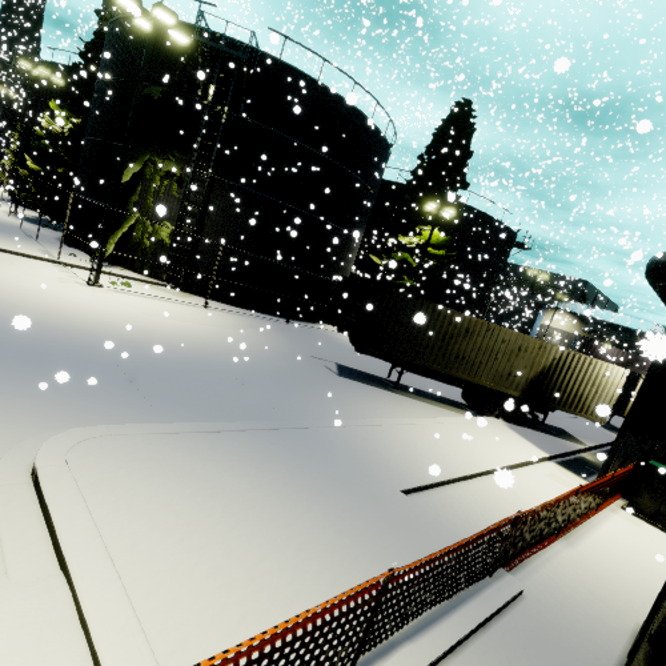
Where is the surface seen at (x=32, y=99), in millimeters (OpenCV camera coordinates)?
(-26150, -20223, 39009)

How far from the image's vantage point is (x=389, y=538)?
241 inches

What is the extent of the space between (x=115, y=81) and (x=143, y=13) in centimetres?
820

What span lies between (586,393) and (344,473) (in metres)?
13.4

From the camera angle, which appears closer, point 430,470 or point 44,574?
point 44,574

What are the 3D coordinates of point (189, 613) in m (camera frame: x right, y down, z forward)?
(-1.34, 2.64, 3.89)

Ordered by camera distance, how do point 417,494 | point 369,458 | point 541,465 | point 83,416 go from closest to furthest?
point 83,416 < point 417,494 < point 369,458 < point 541,465

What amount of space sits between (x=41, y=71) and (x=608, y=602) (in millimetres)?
40458

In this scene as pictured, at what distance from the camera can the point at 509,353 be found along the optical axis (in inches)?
645

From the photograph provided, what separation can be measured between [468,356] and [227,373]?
364 inches

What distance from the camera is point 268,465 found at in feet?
23.5

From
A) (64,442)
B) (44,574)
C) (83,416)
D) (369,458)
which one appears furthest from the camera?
(369,458)

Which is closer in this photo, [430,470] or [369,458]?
[430,470]

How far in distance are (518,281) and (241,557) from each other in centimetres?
8138

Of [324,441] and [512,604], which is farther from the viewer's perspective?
[324,441]

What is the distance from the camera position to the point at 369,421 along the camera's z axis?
1105 centimetres

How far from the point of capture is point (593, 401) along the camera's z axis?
55.1 feet

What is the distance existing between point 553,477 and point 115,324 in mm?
13939

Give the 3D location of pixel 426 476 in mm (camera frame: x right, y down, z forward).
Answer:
(1998, 3064, 8848)

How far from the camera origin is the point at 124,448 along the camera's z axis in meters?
6.27

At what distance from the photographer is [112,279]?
19.8m

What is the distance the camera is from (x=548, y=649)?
16.7ft

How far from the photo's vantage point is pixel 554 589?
645 cm
